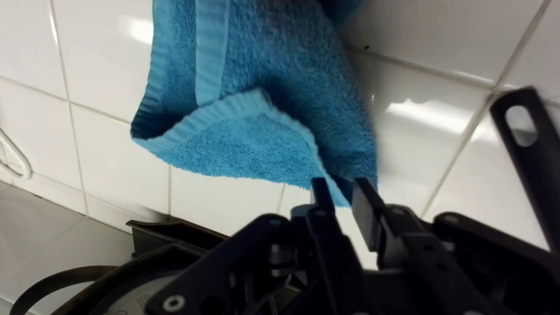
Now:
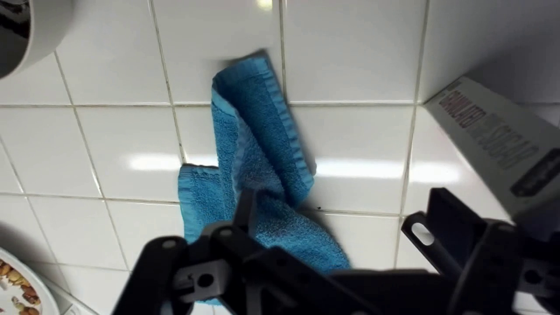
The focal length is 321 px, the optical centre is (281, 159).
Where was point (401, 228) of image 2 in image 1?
[490, 108]
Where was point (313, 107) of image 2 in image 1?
out of view
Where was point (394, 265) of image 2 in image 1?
[442, 176]
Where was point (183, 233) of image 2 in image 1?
[149, 57]
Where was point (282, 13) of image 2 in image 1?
out of view
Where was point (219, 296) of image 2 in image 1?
on the gripper
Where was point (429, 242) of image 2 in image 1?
[528, 142]
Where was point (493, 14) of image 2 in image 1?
out of view
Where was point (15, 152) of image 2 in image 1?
out of view
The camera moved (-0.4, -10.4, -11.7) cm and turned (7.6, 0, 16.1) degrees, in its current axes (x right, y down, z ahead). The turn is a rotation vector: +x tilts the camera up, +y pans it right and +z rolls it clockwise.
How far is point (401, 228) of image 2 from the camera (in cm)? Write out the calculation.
In image 1: (490, 108)
Lens distortion: small
Corrected for the turn = (490, 108) rotated by (-7.6, 0, -16.1) degrees = (469, 96)
Shift in y = 96 − 228 = -132 px
Pixels from centre = 96 − 159 = -63 px
Depth = (focal length × move down − pixels from centre × move ahead) / shift = (321 × (-10.4) − (-63) × (-11.7)) / (-132) = (-3338.4 − 737.1) / (-132) = -4075.5 / (-132) = 30.9 cm
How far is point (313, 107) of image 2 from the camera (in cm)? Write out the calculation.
In image 1: out of view, so can't triangulate
Depth ≈ 28.8 cm
